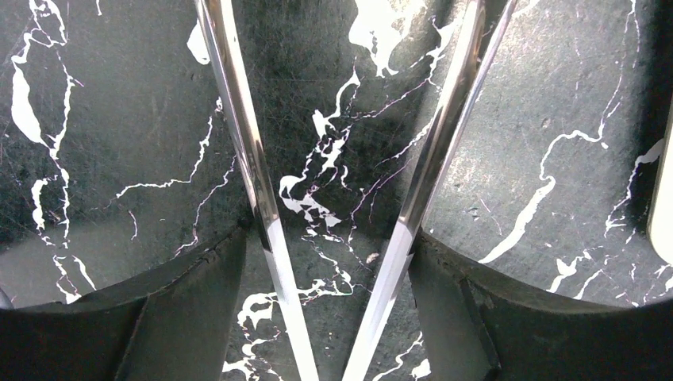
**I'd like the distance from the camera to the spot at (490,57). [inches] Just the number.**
4.4

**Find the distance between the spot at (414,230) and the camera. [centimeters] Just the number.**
13.9

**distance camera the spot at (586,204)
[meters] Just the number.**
0.144

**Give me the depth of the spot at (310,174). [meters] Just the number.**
0.136

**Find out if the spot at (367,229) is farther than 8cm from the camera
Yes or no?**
yes

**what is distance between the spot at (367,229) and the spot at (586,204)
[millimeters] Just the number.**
93

